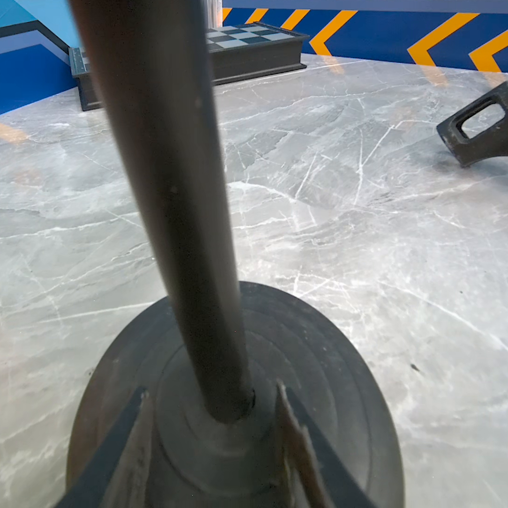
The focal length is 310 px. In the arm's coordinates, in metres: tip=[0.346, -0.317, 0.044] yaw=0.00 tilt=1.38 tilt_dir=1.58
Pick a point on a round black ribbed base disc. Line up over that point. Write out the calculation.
Round black ribbed base disc: at (213, 466)
Spot straight below the gripper: (215, 400)
Gap right in the image ≈ -0.001 m
Gap up in the image ≈ -0.012 m
Image right, in the arm's axes = (cos(yaw), sin(yaw)) = (cos(0.00), sin(0.00)) = (1.000, 0.000)
Image up, in the arm's axes = (-sin(yaw), cos(yaw)) = (0.000, 1.000)
Move = gap right × image right + gap up × image up = -0.001 × (1.000, 0.000) + (-0.012) × (0.000, 1.000) = (-0.001, -0.012) m
New position = tip + move = (0.346, -0.317) + (-0.001, -0.012) = (0.345, -0.329) m
Length of the move = √((-0.001)² + (-0.012)²) = 0.012 m
Already lined up (within 0.02 m)? 0.012 < 0.02, so yes
